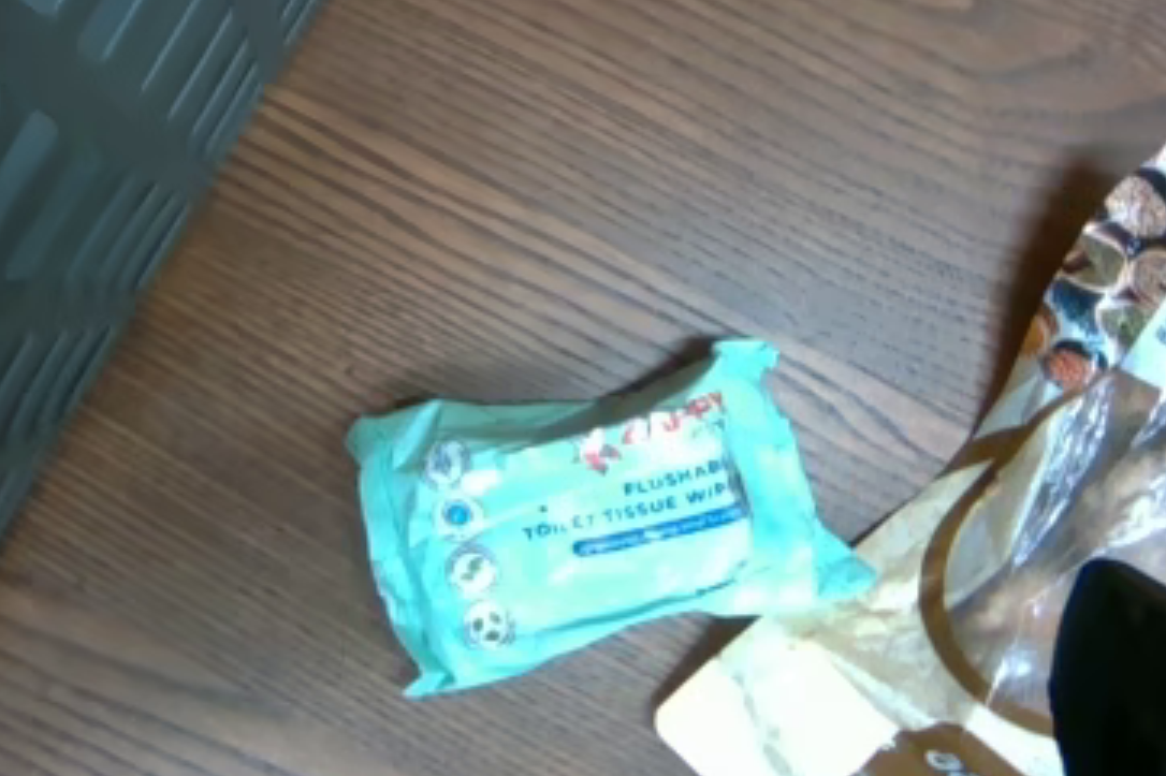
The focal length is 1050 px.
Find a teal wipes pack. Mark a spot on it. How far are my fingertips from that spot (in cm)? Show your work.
Where the fingertips would meet: at (438, 624), depth ≈ 9.5 cm
Teal wipes pack: at (568, 520), depth ≈ 27.5 cm
Forward = object depth - fingertip depth = 27.5 - 9.5 = 18.0 cm
Right of the fingertips ≈ 3.2 cm
Down from the fingertips ≈ 3.6 cm
Distance = sqrt(forward^2 + right^2 + down^2) = sqrt(18.0^2 + 3.2^2 + 3.6^2) = 18.6 cm
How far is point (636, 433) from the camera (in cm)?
27.3
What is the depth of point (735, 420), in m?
0.28
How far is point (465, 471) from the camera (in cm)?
27.7
